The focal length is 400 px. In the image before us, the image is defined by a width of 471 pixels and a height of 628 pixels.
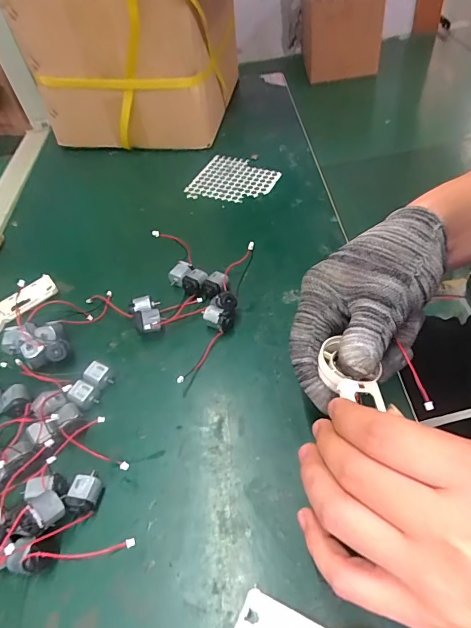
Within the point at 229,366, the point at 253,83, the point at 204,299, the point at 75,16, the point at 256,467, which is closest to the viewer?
the point at 256,467

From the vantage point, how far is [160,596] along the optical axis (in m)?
0.230

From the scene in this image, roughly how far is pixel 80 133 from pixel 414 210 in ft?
1.597

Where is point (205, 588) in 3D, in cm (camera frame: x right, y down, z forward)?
(-1.8, 16.6, 23.1)

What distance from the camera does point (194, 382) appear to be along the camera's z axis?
326mm

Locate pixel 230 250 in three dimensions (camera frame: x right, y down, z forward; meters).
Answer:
(-0.005, -0.068, 0.435)

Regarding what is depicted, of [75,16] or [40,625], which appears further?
[75,16]

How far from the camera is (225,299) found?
0.354 meters

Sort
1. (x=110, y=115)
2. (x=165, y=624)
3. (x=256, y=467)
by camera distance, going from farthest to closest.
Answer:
(x=110, y=115) → (x=256, y=467) → (x=165, y=624)

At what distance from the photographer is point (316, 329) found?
0.860 feet

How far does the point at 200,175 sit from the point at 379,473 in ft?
1.450

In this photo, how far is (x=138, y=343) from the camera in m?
0.361

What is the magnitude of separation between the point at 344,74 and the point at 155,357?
2.487m

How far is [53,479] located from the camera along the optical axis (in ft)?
0.887

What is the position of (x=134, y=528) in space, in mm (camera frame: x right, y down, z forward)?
(-67, 143, 258)

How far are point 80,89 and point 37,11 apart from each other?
3.17 inches

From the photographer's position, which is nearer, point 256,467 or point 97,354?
point 256,467

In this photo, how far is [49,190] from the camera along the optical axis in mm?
527

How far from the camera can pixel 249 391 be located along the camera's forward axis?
317mm

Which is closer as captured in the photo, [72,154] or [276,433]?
[276,433]

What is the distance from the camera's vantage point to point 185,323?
0.368m

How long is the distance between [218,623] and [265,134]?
1.900 feet

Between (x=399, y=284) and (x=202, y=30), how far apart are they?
43.0 centimetres
